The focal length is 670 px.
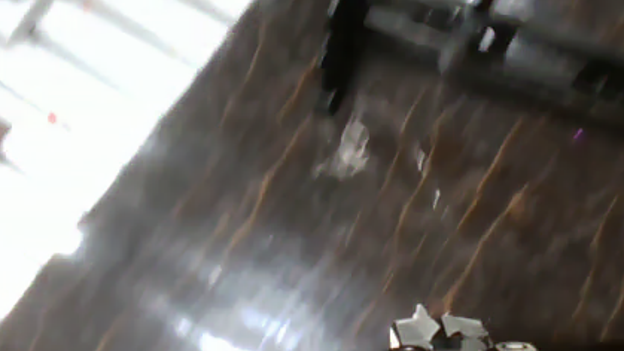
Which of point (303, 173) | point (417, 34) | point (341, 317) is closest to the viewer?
point (417, 34)

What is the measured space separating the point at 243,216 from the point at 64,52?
188 millimetres

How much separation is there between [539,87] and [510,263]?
5.08 inches

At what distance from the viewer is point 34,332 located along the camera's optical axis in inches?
17.70

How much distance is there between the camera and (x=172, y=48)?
0.505m

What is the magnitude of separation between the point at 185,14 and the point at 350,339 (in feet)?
0.886

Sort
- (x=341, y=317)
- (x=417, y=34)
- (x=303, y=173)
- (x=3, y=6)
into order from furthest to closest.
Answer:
(x=3, y=6) → (x=303, y=173) → (x=341, y=317) → (x=417, y=34)

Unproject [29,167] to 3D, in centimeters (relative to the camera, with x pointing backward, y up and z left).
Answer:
(-48.4, 0.6, 20.1)

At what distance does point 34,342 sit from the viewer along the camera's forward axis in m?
0.448

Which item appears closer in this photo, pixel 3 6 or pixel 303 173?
pixel 303 173

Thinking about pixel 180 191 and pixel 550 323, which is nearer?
pixel 550 323

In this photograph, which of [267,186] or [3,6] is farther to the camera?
[3,6]

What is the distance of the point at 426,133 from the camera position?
47.1 cm

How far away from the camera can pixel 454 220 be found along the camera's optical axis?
0.453m

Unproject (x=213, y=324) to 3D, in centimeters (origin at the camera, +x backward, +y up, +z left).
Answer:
(-44.4, -9.9, 6.5)

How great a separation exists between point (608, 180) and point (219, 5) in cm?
30.6

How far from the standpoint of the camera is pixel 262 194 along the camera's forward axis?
18.37 inches

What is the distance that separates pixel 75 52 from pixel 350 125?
8.44 inches

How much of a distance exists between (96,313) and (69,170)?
4.11 inches

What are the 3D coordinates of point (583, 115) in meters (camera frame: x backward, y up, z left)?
(-0.468, 0.042, -0.188)

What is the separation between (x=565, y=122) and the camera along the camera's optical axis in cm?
46.7

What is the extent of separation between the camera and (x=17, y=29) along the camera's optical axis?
1.678 ft

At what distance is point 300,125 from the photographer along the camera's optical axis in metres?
0.479
